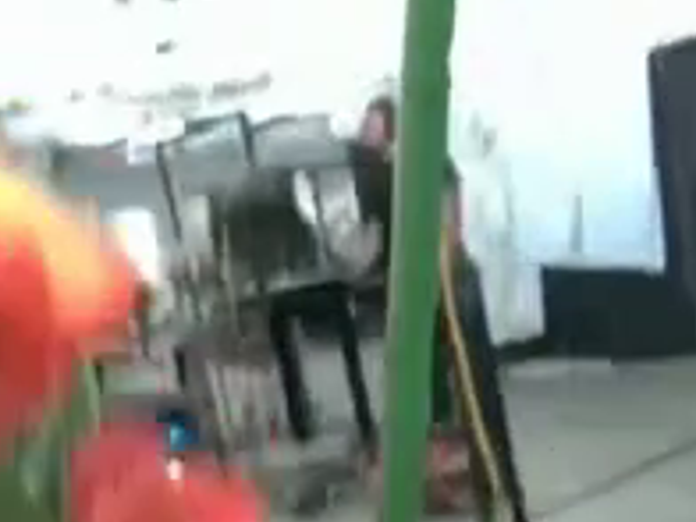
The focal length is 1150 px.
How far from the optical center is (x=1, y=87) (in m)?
4.460

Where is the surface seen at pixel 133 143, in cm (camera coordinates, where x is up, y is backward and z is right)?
(45.5, -460.9, -85.8)

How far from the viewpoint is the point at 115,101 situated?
15.058 ft

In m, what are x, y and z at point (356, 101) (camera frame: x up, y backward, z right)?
(0.635, -4.808, 0.026)

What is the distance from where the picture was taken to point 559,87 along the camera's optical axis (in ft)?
15.465

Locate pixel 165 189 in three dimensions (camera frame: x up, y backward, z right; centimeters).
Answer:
(27.6, -465.1, -73.9)

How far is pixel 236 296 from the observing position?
15.268 feet

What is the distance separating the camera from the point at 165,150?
15.239ft

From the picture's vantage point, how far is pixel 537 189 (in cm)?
477.5

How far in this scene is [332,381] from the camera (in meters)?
4.692

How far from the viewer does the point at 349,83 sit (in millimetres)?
4795

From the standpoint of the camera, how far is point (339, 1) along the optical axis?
188.62 inches
